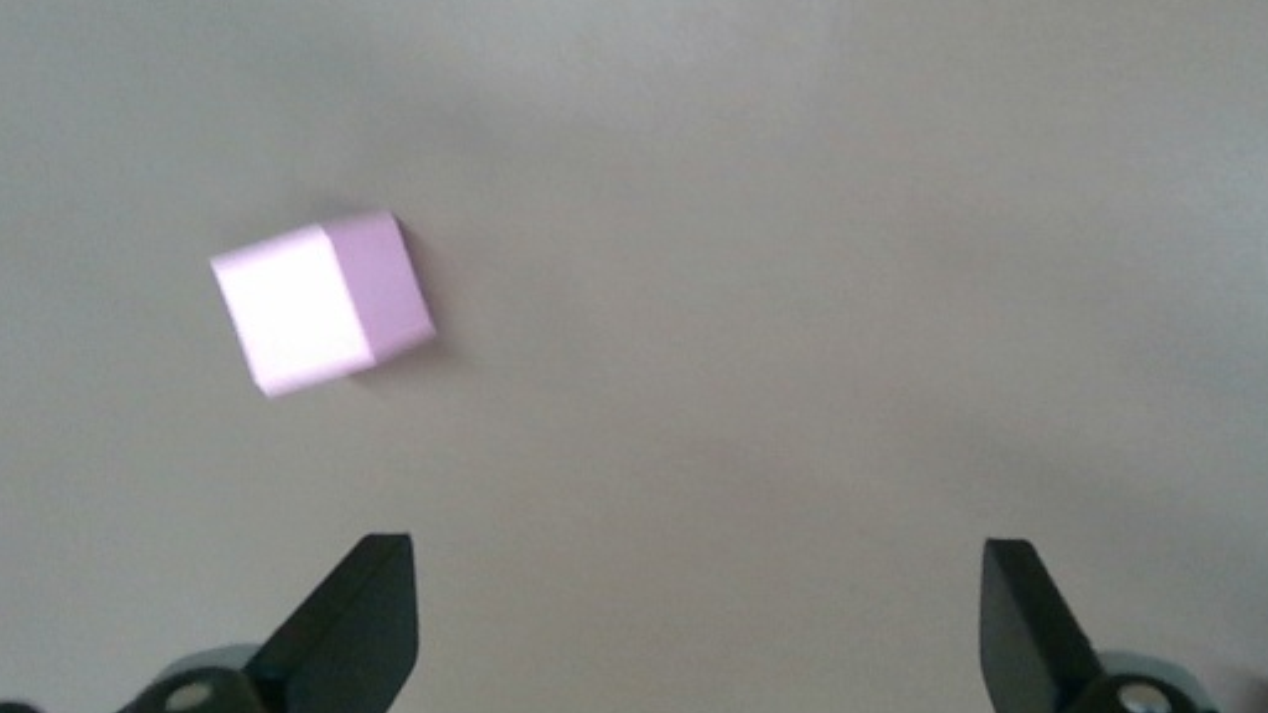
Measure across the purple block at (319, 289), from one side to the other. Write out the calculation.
Real size ≈ 6.8 cm
Opposite edges: (300, 229), (347, 372)
Apparent size = √((347 - 300)² + (372 - 229)²) = 151 px
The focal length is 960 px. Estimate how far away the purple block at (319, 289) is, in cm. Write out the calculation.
Distance from the camera = focal length · real size / apparent size = 960 · 6.8 / 151 = 43.2 cm
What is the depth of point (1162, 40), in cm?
41.7
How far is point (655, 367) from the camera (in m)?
0.470
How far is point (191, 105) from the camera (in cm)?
48.9
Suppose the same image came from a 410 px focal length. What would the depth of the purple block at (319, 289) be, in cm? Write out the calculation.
Distance from the camera = focal length · real size / apparent size = 410 · 6.8 / 151 = 18.5 cm
